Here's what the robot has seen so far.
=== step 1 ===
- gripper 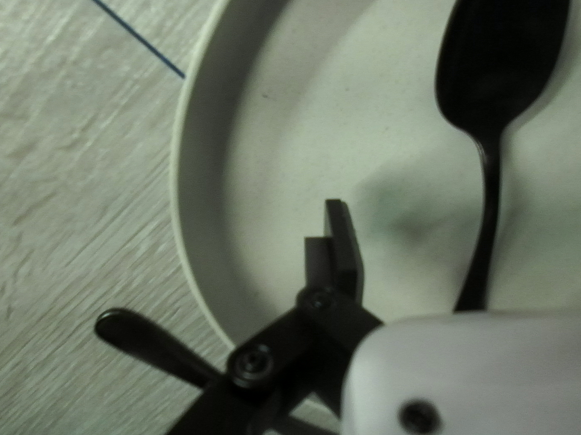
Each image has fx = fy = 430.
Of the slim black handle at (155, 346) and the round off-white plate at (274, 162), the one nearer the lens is the round off-white plate.
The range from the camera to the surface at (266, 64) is 0.146 meters.
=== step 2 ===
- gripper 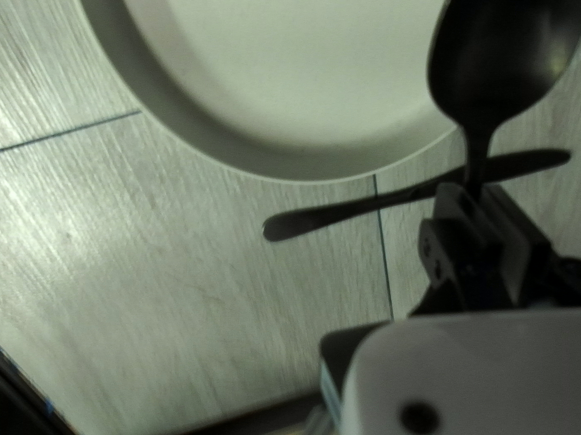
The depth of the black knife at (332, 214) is 0.324 meters.
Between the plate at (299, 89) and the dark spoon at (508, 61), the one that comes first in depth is the dark spoon.
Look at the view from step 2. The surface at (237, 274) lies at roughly 0.341 meters from the camera.
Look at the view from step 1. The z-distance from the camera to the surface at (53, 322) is 0.199 meters.
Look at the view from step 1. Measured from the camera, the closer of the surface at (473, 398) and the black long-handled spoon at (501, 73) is the surface at (473, 398).
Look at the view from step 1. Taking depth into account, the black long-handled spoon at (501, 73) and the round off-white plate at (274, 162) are 0.084 meters apart.
